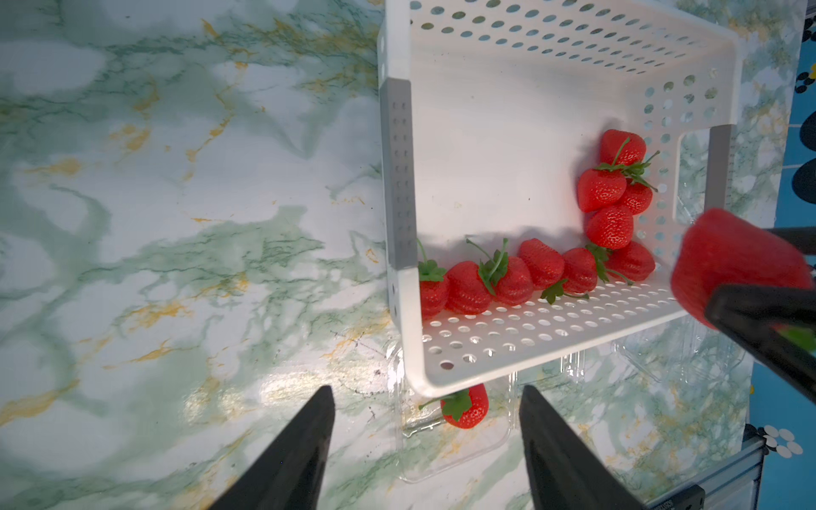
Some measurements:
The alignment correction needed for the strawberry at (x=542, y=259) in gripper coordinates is 10.3cm right and 3.4cm down.
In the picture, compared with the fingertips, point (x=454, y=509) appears lower.
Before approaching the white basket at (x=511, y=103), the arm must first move 7.8cm right and 7.5cm up.
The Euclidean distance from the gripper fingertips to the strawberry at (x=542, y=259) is 18.1cm.
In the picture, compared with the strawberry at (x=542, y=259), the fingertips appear lower.
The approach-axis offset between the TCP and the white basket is 20.7cm.
